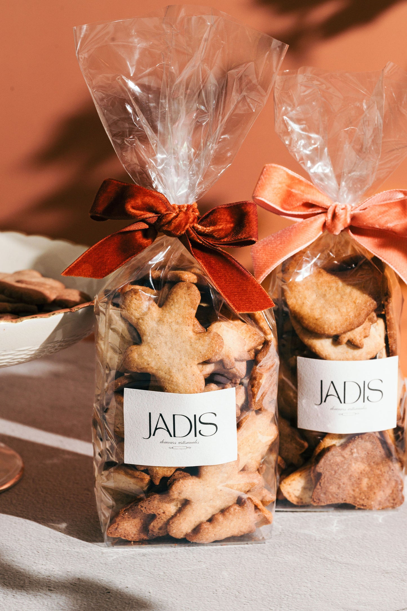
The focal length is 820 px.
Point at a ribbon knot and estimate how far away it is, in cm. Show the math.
Location: (179, 228)
Edges: (91, 217), (269, 297)
Size in pixels = sqrt((269 - 91)^2 + (297 - 217)^2) = 195 px
Real size ≈ 10.6 cm
Depth = focal length * real size / size in pixels = 820 * 10.6 / 195 = 44.6 cm
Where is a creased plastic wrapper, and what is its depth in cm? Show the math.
Location: (167, 295)
Edges: (174, 9), (185, 541)
Size in pixels = sqrt((185 - 174)^2 + (541 - 9)^2) = 532 px
Real size ≈ 28.7 cm
Depth = focal length * real size / size in pixels = 820 * 28.7 / 532 = 44.2 cm
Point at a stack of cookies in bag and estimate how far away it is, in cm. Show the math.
Location: (191, 365)
Edges: (186, 267), (196, 541)
Size in pixels = sqrt((196 - 186)^2 + (541 - 267)^2) = 274 px
Real size ≈ 14.6 cm
Depth = focal length * real size / size in pixels = 820 * 14.6 / 274 = 43.7 cm
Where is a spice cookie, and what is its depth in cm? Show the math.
Location: (168, 338)
Edges: (138, 290), (191, 392)
Size in pixels = sqrt((191 - 138)^2 + (392 - 290)^2) = 115 px
Real size ≈ 6.0 cm
Depth = focal length * real size / size in pixels = 820 * 6.0 / 115 = 42.8 cm
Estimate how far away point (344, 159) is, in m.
0.476
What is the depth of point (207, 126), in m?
0.451
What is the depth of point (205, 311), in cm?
44.2
